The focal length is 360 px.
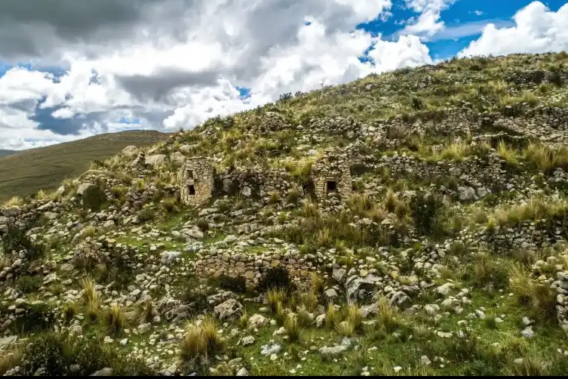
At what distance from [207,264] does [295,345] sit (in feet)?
10.5

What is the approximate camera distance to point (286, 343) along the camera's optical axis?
19.2ft

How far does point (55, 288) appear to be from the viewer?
7710 mm

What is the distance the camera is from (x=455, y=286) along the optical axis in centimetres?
700

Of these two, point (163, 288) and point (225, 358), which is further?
point (163, 288)

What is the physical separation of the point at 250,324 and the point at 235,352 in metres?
0.84

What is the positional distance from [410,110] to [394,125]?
2.05 meters

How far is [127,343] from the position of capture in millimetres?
6172

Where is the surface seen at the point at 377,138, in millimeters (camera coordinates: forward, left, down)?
(14404, -3690, -2027)

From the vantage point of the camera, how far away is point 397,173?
40.8ft

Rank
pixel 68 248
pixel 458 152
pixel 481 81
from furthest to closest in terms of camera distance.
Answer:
pixel 481 81, pixel 458 152, pixel 68 248

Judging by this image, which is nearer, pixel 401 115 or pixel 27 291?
pixel 27 291

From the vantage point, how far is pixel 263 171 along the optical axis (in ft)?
38.4

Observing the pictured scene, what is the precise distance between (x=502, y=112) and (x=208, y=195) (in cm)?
1265

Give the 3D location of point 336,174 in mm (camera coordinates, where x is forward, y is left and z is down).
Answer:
(11474, -1661, -471)

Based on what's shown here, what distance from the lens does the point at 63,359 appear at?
5067 mm

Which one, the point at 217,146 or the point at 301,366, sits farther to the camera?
the point at 217,146

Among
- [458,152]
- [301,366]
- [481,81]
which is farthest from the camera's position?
[481,81]

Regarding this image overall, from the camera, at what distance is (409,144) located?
14.2 metres

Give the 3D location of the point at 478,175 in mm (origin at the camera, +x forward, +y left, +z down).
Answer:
(11702, -6146, -447)

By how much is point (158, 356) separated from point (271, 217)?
16.9 feet

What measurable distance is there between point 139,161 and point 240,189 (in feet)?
18.6

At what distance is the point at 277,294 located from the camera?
7293 mm
